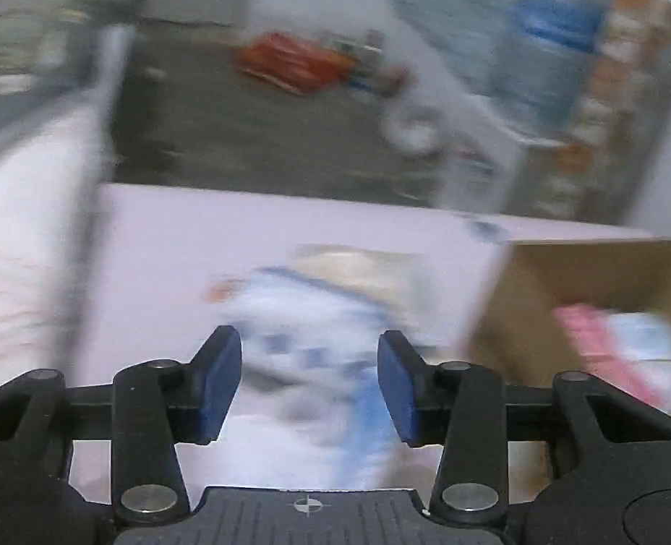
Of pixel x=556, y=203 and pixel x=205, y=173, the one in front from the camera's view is pixel x=556, y=203.
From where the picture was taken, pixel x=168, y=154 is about 4.9 feet away.
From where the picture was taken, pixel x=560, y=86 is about 3.6 feet away.
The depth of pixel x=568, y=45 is 3.4 feet.
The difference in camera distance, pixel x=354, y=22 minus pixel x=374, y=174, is 2.6 feet.
